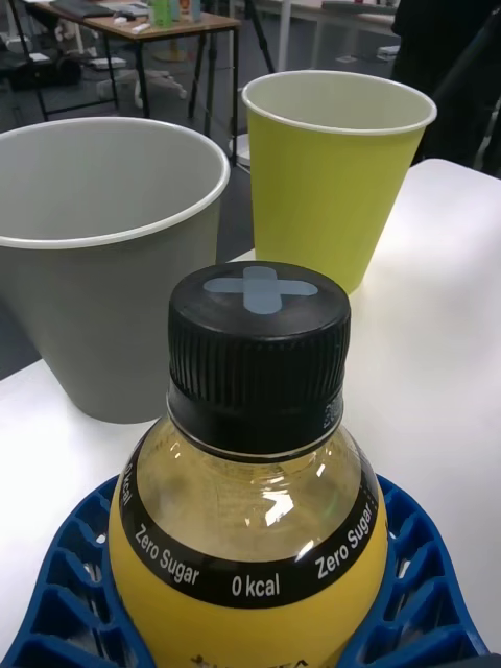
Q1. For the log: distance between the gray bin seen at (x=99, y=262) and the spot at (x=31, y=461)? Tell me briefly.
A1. The distance is about 238 mm.

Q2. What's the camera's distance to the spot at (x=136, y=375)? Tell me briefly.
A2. Somewhere near 352 mm.

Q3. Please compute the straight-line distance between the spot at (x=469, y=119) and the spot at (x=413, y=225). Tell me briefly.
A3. They're about 855 mm apart.

